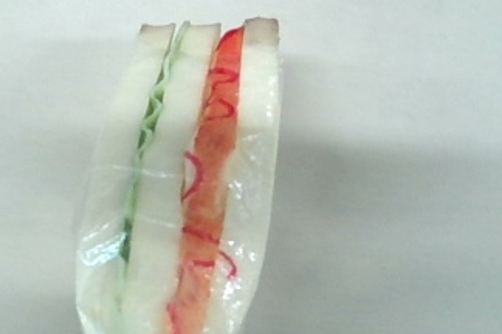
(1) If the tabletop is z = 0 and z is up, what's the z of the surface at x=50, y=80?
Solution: around 0.0 centimetres
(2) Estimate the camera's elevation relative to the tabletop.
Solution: around 25.8 centimetres
